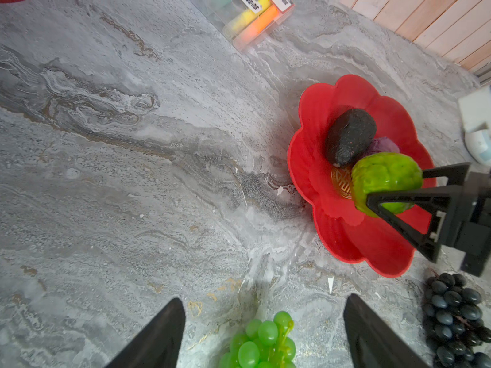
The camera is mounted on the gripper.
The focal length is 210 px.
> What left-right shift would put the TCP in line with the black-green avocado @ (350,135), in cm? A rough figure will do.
right by 11
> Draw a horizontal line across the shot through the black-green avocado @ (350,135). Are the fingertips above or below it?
below
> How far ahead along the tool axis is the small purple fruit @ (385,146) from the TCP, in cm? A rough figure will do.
21
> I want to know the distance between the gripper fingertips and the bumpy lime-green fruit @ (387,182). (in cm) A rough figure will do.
18
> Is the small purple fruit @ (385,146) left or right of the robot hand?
right
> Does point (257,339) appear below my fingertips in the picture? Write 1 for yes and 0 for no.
1
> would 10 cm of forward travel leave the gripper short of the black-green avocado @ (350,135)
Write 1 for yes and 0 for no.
1
